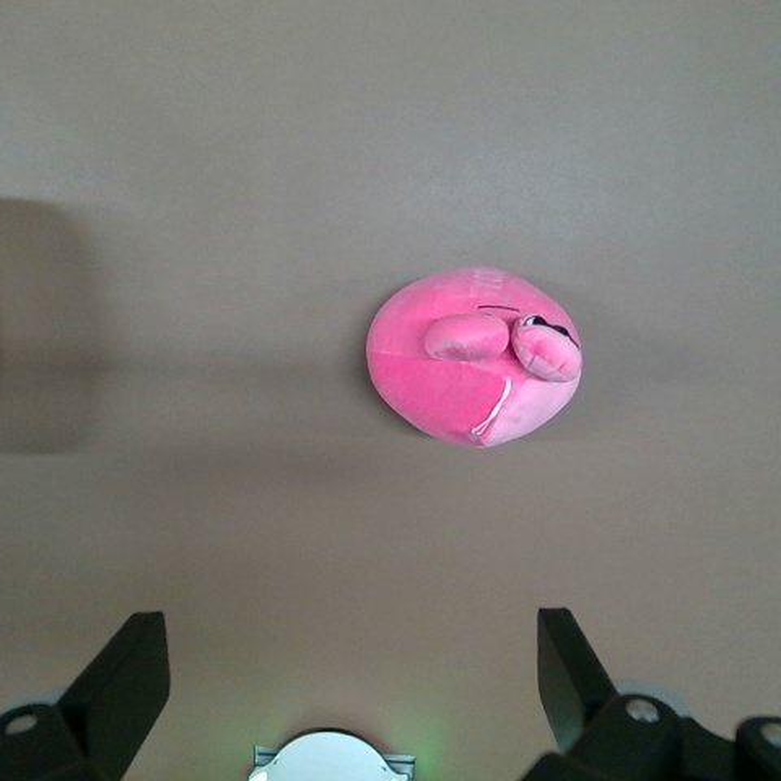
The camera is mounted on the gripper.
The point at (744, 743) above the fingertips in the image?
No.
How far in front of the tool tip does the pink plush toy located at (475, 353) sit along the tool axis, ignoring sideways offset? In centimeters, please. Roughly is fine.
29 cm or so.
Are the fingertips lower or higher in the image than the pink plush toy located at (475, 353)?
In the image, the fingertips appear lower than the pink plush toy located at (475, 353).
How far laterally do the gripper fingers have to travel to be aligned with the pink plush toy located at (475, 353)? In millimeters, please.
Around 72 mm to the right.
